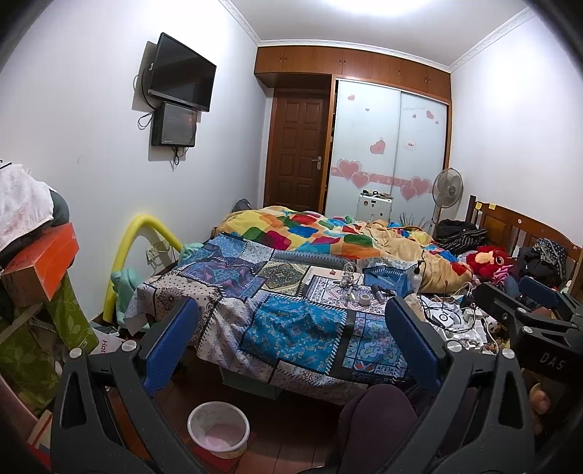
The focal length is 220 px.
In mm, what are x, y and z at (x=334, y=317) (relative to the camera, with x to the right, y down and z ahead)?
(122, 234, 604)

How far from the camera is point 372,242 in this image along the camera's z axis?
1.065m

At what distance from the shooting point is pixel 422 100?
202.7cm

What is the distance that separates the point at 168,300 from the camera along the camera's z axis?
0.566 metres

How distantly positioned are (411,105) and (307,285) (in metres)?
2.589

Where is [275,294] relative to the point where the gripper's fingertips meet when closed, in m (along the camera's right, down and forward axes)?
(-0.052, 0.155, 0.565)

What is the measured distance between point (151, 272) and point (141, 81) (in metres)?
1.239

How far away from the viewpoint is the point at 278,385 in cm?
52.4

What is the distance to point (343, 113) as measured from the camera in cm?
228.3

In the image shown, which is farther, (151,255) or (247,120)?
(247,120)

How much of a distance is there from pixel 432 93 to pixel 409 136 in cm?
71.2

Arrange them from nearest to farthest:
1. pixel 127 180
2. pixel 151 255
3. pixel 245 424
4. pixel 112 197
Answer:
pixel 245 424
pixel 112 197
pixel 127 180
pixel 151 255

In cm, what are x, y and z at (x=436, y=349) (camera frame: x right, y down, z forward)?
(6.2, 4.9, 7.2)

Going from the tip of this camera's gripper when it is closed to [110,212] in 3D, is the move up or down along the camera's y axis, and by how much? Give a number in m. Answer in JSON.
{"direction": "up", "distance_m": 0.156}

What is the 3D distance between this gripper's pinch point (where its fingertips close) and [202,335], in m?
0.519

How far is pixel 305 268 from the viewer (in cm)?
88.1

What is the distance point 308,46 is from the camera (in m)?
2.045

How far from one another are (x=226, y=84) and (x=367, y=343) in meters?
2.339

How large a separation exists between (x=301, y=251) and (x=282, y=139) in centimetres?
252.8

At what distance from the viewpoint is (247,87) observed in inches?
87.33

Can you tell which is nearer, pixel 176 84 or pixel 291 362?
pixel 291 362

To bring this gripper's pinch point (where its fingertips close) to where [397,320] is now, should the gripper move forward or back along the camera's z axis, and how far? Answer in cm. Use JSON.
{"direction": "back", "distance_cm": 2.6}

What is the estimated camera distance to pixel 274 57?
2167 mm

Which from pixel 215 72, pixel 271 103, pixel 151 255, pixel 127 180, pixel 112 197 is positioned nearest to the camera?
pixel 112 197

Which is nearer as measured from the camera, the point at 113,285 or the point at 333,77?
the point at 113,285

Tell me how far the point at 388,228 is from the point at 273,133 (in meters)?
2.320

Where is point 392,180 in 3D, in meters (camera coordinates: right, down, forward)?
(1.188, -0.648, 2.406)
